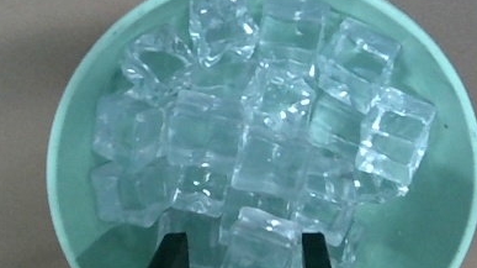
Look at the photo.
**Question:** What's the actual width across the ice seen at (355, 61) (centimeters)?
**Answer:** 2.4 centimeters

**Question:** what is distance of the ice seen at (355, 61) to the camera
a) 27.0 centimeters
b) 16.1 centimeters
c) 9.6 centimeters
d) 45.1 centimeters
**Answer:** b)

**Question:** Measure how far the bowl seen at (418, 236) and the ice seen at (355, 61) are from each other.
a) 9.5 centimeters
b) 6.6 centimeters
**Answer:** b)

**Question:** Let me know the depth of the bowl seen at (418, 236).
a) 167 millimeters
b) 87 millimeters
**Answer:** a)

